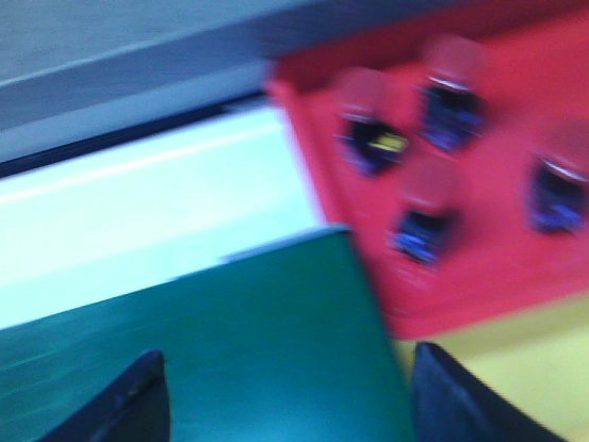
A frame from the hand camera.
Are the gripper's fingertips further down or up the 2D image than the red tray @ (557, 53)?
The gripper's fingertips are further down in the 2D image.
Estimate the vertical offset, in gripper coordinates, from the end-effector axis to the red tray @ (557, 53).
It's 6.4 centimetres up in the gripper's frame.
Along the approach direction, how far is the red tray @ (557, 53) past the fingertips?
I'd say 35.7 centimetres.
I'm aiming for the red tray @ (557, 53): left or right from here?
Right, that's it.
